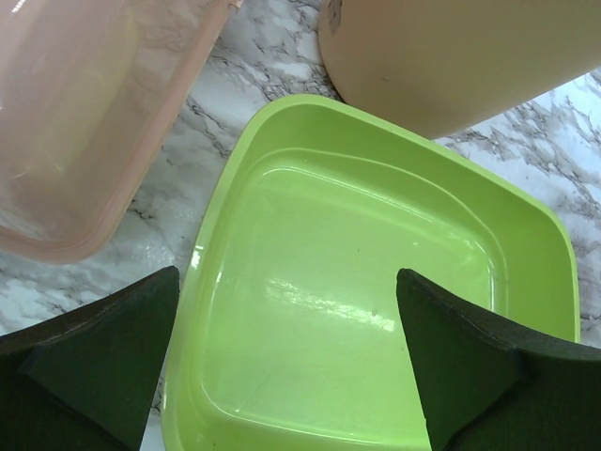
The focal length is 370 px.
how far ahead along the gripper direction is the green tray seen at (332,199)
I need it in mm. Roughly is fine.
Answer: 168 mm.
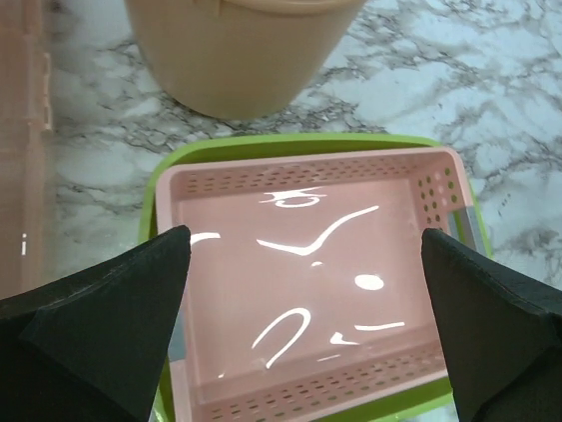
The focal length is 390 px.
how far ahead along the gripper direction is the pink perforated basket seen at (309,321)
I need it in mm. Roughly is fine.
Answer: 70 mm.
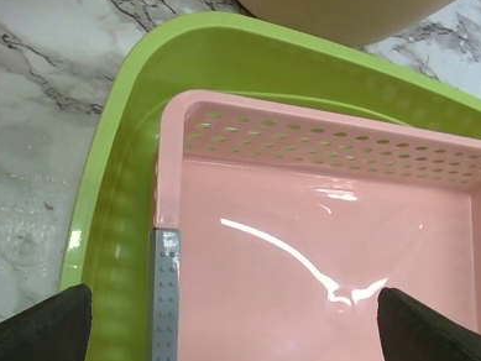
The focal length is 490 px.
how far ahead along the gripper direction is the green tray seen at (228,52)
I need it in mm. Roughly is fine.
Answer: 156 mm.
